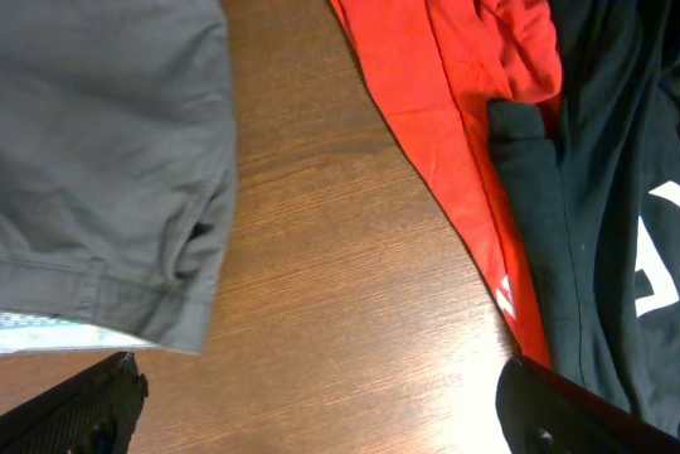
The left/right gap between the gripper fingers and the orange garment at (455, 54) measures 10.2 centimetres to the right.
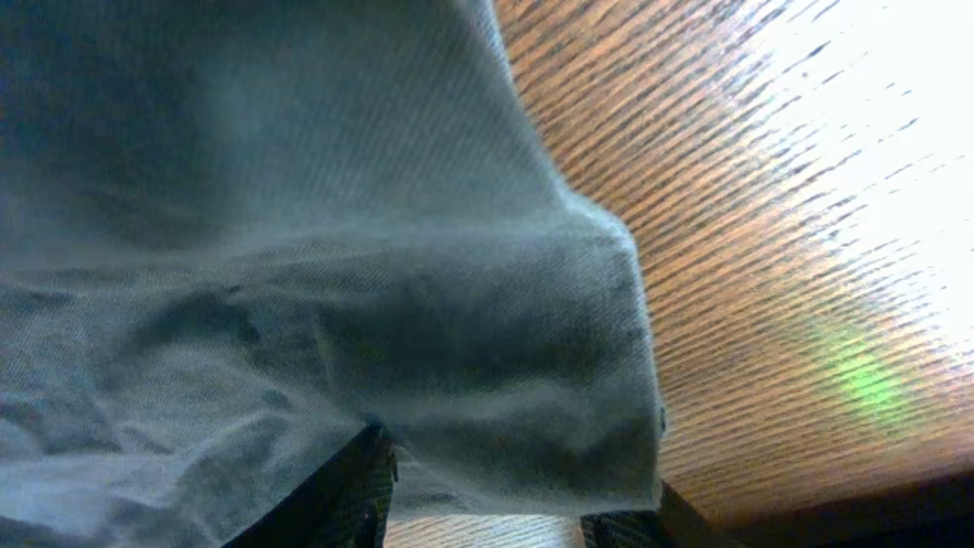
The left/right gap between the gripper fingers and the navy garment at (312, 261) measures 2.6 centimetres to the left.
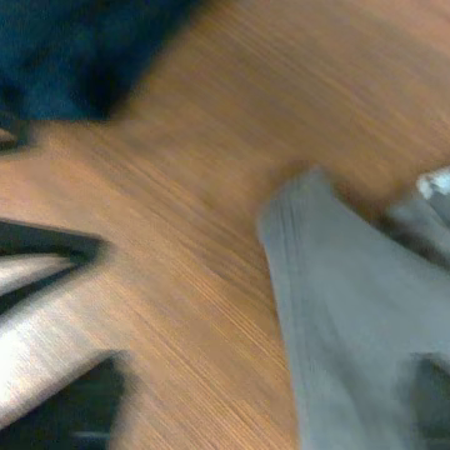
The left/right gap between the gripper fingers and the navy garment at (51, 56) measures 18.8 centimetres to the left.
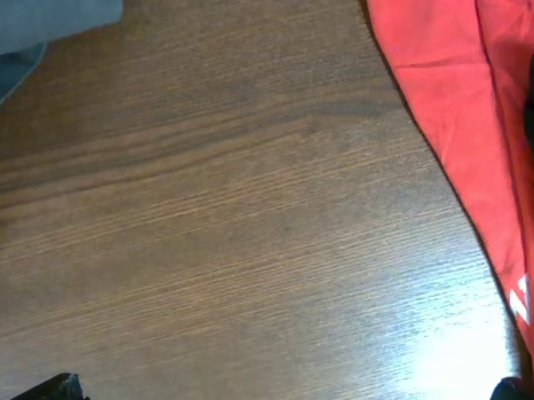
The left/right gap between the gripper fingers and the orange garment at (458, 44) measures 10.0 centimetres to the right.
